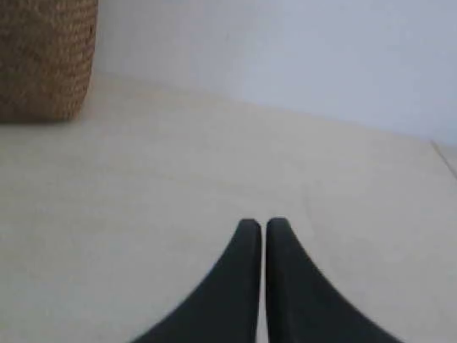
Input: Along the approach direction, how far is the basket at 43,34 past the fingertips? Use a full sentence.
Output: Ignoring sideways offset, the basket at 43,34 is ahead of the fingertips along the tool axis by 36.0 cm.
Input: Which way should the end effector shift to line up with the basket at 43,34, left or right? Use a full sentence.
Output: To line up with the basket at 43,34, the gripper must shift left.
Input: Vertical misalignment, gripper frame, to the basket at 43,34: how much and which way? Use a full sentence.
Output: The up/down offset of the basket at 43,34 from the tool axis, in the tool frame, is 1.7 cm up.
